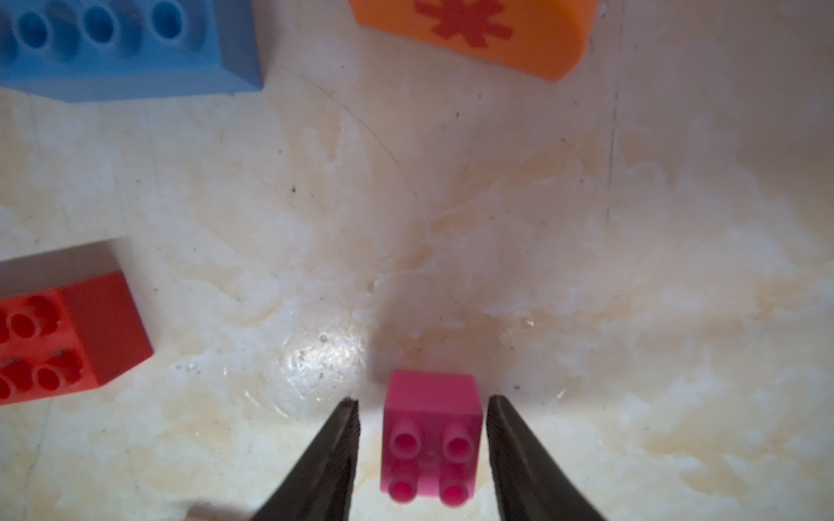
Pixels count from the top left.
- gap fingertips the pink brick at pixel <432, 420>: 4mm
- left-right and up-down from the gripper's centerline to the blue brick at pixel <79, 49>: Left: 92mm and up: 99mm
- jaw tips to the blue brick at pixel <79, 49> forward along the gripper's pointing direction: 29mm
